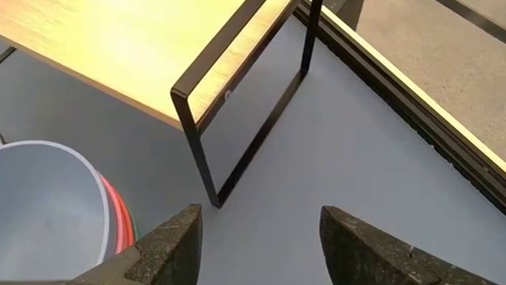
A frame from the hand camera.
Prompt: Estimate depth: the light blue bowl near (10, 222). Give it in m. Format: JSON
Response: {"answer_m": 0.261}

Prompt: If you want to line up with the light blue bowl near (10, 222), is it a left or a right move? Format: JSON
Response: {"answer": "left"}

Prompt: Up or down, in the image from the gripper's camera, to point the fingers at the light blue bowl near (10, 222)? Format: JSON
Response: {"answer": "down"}

